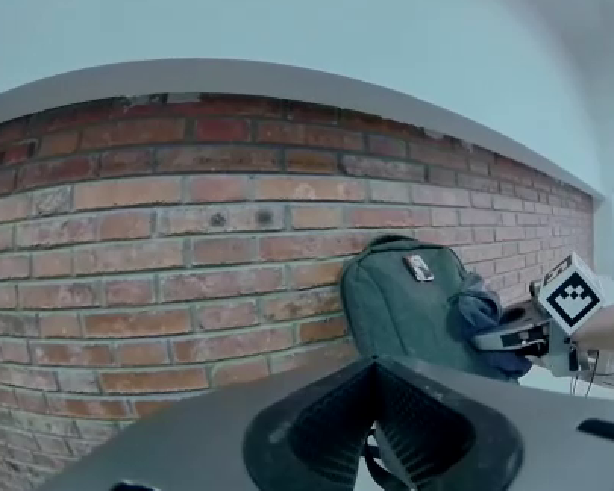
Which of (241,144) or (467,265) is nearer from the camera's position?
(241,144)

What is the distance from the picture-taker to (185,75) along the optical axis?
31.6 centimetres

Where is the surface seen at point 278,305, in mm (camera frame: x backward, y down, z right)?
(-444, 115, -58)

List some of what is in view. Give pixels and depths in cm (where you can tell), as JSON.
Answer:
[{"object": "red brick wall", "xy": [108, 241]}, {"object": "crumpled blue cloth", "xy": [476, 314], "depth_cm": 26.9}, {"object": "grey-green fabric backpack", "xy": [407, 300], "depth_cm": 34.1}]

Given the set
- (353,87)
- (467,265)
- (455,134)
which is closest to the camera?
(353,87)

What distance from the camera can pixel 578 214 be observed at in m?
0.830

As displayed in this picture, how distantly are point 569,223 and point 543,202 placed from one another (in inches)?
17.64

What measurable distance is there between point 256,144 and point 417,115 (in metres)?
0.347

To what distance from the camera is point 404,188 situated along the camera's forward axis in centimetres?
51.0

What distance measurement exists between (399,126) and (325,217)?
312 millimetres

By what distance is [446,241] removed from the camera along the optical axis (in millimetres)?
540

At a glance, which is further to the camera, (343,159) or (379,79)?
(343,159)

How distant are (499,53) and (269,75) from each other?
2.268 ft

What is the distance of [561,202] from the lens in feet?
2.439

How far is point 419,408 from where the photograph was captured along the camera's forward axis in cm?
6.7

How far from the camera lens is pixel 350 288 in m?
0.378

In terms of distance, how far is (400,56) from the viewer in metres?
0.338

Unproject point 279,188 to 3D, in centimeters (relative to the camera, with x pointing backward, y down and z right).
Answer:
(-44.8, -11.0, -5.5)
